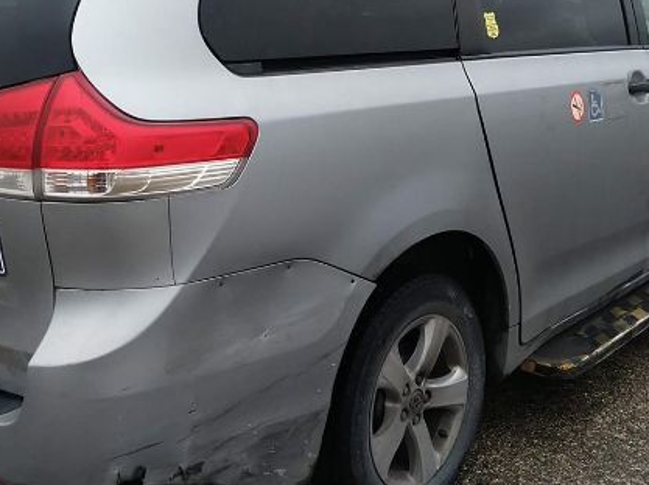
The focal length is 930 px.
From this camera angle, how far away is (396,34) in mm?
2455

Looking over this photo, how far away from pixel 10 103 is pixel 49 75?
0.32 ft

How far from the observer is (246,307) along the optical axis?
2.00 meters

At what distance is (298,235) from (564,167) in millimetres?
1214

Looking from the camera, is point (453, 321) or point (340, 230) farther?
point (453, 321)

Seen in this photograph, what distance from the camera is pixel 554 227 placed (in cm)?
297

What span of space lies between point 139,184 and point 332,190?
19.7 inches

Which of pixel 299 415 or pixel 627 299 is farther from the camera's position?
pixel 627 299

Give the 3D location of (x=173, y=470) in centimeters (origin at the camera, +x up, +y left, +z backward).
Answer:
(-48, 32, -199)

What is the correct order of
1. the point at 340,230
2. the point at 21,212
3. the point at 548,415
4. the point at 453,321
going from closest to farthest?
the point at 21,212 → the point at 340,230 → the point at 453,321 → the point at 548,415

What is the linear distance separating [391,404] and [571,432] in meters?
0.99

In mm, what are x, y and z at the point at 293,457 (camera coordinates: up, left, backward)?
(-504, 75, -2216)

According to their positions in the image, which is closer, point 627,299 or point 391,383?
point 391,383

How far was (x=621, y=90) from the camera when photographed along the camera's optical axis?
3.25 m

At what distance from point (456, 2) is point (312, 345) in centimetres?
113

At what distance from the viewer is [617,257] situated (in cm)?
340

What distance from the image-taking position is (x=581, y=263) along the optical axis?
10.4ft

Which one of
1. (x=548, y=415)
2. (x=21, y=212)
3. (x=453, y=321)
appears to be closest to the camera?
(x=21, y=212)

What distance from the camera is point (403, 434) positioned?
2572mm

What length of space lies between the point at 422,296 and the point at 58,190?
1078 mm

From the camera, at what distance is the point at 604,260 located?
332 centimetres

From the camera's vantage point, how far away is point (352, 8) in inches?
92.7

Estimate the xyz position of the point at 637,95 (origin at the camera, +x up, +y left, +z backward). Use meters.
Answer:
(0.52, -1.10, -3.34)
